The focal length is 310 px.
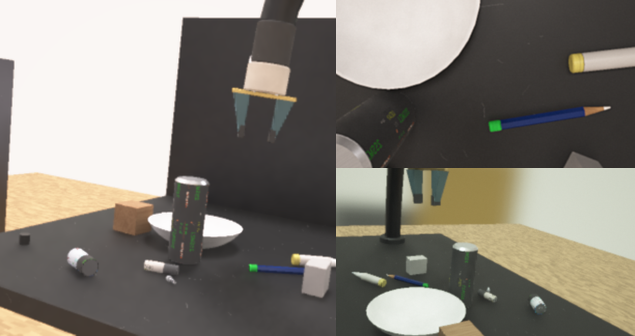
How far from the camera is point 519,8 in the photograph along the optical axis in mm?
302

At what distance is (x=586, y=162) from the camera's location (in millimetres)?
315

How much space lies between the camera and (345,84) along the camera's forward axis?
0.318 metres

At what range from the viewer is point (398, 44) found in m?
0.304
